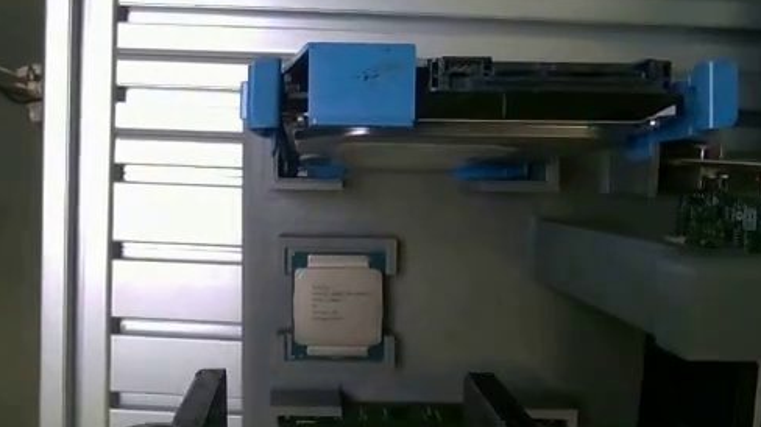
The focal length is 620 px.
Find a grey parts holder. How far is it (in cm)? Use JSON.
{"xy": [708, 306], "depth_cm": 16.5}
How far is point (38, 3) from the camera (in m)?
1.09
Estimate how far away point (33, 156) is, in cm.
113.1
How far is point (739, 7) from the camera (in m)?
0.30
